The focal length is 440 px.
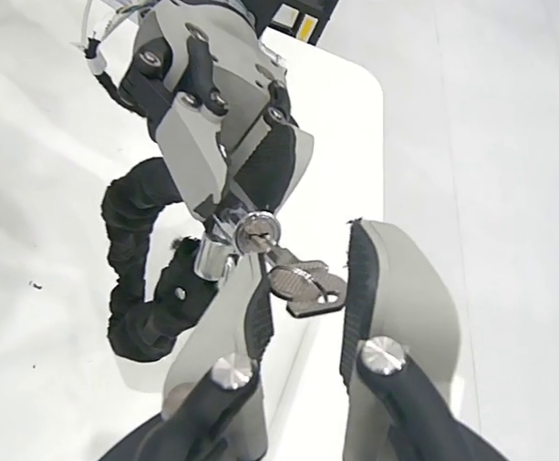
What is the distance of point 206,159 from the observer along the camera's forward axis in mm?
176

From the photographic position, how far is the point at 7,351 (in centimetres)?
41.3

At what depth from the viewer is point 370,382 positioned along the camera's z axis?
0.079m

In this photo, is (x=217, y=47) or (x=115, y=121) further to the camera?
(x=115, y=121)

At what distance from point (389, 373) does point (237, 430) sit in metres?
0.030

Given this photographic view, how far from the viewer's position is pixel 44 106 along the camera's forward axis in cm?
53.2

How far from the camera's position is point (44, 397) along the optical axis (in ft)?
1.331

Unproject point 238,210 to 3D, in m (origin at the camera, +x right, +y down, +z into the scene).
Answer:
(-0.017, -0.008, 0.179)

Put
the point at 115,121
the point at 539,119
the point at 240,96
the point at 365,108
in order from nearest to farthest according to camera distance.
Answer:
the point at 240,96
the point at 115,121
the point at 365,108
the point at 539,119

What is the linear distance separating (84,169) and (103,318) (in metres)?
0.173

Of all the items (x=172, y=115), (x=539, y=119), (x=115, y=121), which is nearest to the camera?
(x=172, y=115)

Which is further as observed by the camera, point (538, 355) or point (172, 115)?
point (538, 355)

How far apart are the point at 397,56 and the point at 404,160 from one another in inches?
19.85

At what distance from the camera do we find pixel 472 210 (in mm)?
1550

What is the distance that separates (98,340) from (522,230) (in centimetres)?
160.2

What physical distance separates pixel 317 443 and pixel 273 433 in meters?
0.047

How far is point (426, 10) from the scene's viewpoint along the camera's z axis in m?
1.954

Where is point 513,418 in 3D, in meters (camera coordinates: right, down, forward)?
(0.716, 0.586, 1.252)

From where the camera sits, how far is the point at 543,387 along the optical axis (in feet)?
4.382

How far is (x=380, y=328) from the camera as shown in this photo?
90 mm

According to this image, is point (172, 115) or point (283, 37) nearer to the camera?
point (172, 115)

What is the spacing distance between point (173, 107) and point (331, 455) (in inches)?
15.11

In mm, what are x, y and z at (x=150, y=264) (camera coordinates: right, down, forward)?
(-142, 39, 491)
